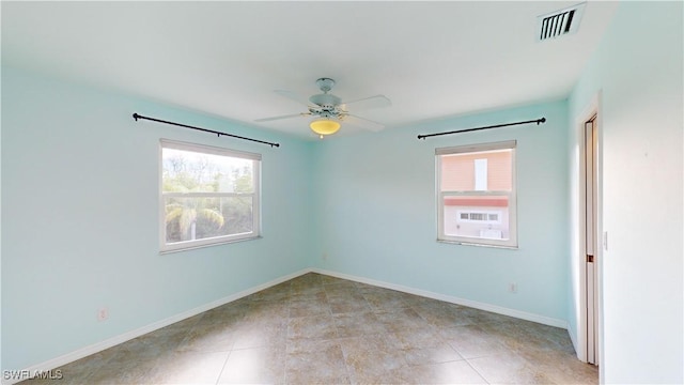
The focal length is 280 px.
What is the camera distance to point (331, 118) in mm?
2441

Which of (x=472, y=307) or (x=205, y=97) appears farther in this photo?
(x=472, y=307)

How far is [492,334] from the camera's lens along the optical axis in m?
2.82

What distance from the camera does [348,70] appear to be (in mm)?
2158

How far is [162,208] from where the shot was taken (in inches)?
122

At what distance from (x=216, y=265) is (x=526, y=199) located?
3912 millimetres

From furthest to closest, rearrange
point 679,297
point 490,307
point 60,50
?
point 490,307 > point 60,50 > point 679,297

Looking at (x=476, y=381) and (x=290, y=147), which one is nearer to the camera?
(x=476, y=381)

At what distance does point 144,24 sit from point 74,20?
14.9 inches

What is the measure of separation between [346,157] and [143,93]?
2.87 meters

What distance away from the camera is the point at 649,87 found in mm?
1118

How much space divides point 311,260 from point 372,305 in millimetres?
1810

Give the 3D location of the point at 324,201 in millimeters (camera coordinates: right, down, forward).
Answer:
(-318, 164, 4980)

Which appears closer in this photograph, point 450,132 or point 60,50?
point 60,50

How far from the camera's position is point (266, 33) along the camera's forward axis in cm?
168

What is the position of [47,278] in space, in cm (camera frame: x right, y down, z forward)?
(-247, 72, 231)

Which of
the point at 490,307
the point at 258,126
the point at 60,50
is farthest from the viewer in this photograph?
the point at 258,126

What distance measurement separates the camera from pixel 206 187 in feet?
11.8

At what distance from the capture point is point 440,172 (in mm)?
3830

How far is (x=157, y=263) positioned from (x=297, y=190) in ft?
7.76

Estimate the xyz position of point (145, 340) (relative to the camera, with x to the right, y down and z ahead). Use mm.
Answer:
(-1949, 1471, 2742)

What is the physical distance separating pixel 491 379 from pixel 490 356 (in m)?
0.33

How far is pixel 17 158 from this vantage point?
2.17 metres
